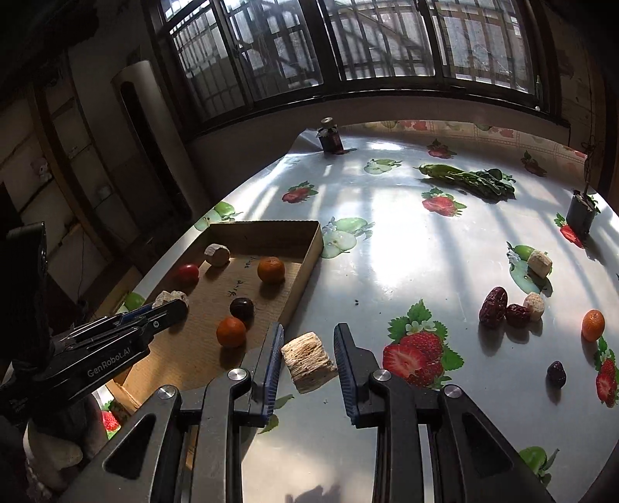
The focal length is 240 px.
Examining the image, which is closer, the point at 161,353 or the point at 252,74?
the point at 161,353

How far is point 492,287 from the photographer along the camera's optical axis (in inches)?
7.83

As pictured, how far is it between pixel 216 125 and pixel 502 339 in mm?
2055

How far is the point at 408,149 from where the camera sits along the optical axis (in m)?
0.508

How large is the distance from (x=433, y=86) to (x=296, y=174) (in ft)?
3.396

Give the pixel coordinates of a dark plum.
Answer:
[556,373]

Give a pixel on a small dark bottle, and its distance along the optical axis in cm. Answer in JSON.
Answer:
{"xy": [331, 135], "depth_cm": 56.2}

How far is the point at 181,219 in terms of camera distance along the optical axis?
1.772 m

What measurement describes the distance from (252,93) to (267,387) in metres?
1.843

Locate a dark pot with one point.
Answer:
(580, 213)

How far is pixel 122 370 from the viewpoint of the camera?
3.87 inches

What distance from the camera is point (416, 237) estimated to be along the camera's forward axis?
282 millimetres

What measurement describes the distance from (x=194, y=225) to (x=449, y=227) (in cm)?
42.9

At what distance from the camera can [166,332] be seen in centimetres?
26.9

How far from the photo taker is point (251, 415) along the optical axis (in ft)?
0.203

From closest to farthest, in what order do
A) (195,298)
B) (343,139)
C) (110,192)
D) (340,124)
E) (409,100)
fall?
(195,298)
(343,139)
(409,100)
(340,124)
(110,192)

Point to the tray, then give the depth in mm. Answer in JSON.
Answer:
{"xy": [305, 267], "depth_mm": 256}

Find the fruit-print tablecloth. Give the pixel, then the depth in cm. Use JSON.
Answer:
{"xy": [406, 247], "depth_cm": 27.5}

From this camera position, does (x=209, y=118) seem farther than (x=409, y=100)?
Yes

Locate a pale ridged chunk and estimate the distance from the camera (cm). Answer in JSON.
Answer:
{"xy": [307, 361], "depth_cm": 10.1}

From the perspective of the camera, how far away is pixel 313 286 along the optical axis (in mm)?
270

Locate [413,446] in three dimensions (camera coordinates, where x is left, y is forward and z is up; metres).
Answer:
(-0.027, 0.043, -0.046)

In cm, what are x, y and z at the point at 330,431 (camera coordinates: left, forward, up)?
(-1.9, 15.4, -13.0)
